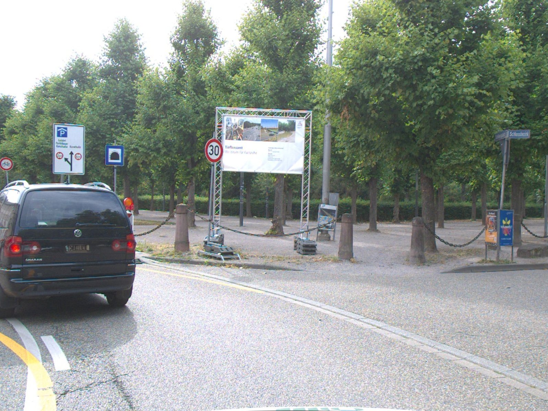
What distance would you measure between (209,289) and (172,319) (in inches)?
100

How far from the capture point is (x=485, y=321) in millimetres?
7148

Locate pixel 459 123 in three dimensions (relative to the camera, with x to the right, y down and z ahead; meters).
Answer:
(4.62, -1.94, 13.64)

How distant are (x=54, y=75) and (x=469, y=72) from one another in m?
35.8

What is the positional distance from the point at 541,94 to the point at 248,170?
11.7m

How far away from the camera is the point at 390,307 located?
26.5ft

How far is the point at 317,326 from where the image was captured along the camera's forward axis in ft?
22.5

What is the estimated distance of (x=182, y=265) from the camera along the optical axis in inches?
519

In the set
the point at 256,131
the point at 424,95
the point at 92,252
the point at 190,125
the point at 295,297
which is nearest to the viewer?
the point at 92,252

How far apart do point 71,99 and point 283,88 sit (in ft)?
71.1

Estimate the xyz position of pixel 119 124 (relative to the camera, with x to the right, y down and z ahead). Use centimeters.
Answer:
(-862, -433, 3113)

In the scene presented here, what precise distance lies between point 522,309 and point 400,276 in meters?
3.69

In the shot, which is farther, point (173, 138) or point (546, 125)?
point (173, 138)

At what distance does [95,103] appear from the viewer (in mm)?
32132

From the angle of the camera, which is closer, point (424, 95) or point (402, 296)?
point (402, 296)

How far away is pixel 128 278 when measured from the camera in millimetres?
7158

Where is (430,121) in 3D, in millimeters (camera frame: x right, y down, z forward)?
(4134, -2122, 14447)

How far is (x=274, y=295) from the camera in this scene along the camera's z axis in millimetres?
9125

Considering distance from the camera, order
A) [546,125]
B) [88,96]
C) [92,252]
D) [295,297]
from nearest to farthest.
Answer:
[92,252], [295,297], [546,125], [88,96]

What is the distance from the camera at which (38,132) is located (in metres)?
41.1

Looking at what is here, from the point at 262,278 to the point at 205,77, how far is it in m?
12.0

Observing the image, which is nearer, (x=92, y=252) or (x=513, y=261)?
(x=92, y=252)

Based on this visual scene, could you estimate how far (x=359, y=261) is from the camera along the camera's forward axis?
14.2 meters
